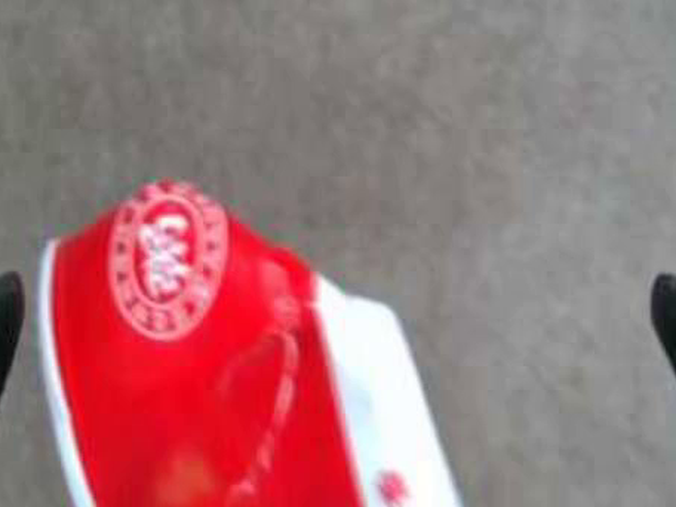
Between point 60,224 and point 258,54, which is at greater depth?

Point 258,54

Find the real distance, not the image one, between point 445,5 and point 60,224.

Roughly 15.8 centimeters

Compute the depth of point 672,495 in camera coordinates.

Roughly 27.0 centimeters

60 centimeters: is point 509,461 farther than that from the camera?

No

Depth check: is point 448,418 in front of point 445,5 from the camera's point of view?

Yes

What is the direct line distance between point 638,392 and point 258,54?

Roughly 16.6 centimeters

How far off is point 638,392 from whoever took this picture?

Roughly 27.5 centimeters

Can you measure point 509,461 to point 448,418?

Roughly 2.4 centimeters

